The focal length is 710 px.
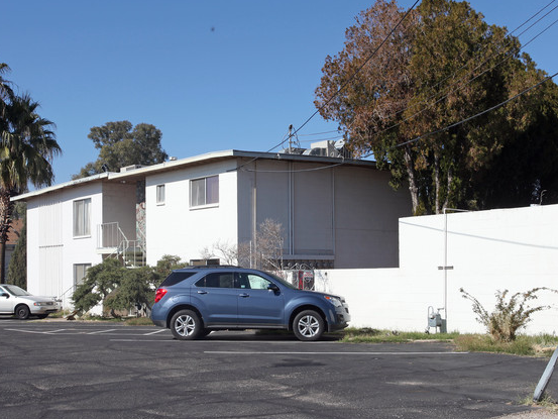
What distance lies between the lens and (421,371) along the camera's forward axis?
10826mm

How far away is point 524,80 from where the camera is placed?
20.6 metres

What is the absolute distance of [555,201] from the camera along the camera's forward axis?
27726 mm

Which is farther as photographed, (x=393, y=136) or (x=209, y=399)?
(x=393, y=136)

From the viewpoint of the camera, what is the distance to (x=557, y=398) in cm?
860

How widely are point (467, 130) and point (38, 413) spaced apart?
649 inches

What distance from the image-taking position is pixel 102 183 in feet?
103

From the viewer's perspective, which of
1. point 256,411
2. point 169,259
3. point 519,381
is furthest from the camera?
point 169,259

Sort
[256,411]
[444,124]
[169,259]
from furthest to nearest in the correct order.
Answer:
1. [169,259]
2. [444,124]
3. [256,411]

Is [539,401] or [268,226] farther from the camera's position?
[268,226]

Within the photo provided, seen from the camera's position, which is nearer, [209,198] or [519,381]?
[519,381]

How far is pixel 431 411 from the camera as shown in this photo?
787cm

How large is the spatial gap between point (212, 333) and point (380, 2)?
1174cm

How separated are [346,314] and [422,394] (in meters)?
7.38

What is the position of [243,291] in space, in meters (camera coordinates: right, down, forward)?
(-0.79, 1.82, 15.75)

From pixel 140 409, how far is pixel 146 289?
16.2 metres

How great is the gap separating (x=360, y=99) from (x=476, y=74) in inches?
152

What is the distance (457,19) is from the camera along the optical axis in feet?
68.8

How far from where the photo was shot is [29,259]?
126 ft

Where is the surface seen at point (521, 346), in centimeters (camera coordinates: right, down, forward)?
(452, 256, 1314)

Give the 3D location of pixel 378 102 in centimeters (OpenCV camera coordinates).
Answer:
(313, -335, 2217)

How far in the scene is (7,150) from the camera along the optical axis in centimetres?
3251

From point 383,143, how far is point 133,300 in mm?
9752
